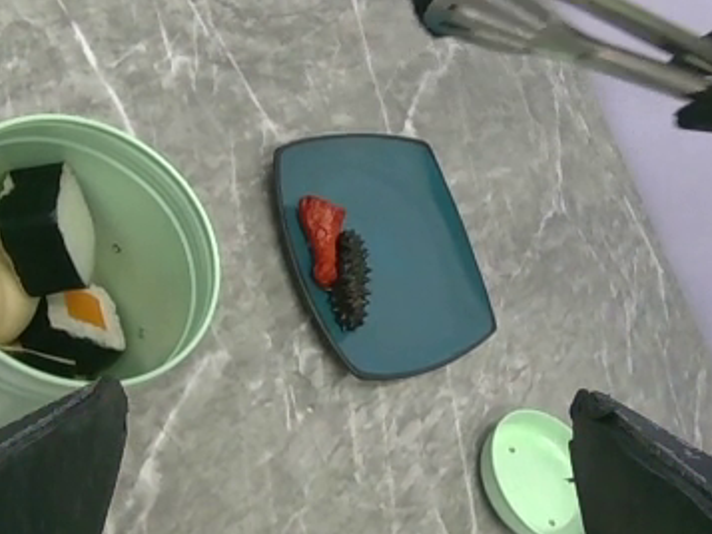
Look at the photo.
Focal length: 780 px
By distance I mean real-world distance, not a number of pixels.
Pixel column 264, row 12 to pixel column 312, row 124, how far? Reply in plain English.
Straight line: 3.7 in.
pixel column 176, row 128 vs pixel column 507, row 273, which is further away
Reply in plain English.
Pixel column 507, row 273.
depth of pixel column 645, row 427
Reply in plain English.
Pixel column 645, row 427 sits about 4.6 in away.
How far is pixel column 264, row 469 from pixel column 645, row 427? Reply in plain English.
It comes to 15.1 in.
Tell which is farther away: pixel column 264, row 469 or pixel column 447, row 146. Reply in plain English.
I'd go with pixel column 447, row 146.
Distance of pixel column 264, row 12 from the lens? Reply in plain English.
24.1 in, roughly.
